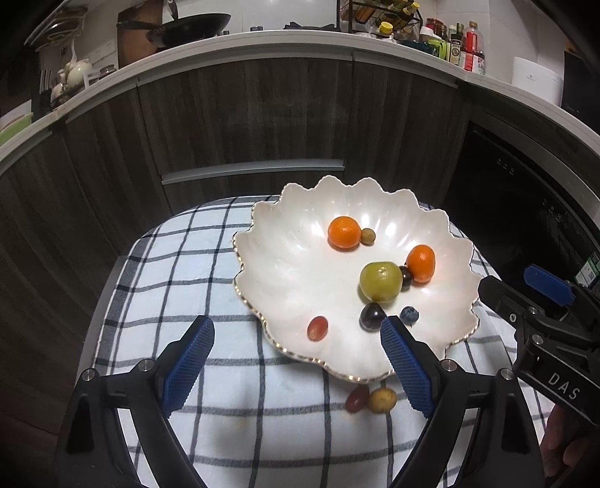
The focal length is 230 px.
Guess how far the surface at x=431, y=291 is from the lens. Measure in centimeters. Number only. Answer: 25.2
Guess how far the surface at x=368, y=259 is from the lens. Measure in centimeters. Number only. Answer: 29.8
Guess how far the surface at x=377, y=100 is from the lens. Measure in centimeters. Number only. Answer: 50.5
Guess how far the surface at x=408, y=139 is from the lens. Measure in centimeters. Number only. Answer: 59.1
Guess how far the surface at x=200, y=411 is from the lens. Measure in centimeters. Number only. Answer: 16.9
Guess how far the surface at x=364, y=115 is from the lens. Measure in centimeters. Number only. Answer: 53.9
